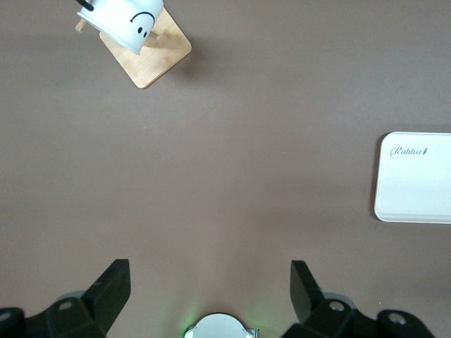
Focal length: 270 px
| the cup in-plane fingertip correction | Left: 5.2 in, up: 10.0 in. |
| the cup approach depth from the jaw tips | 9.4 in. |
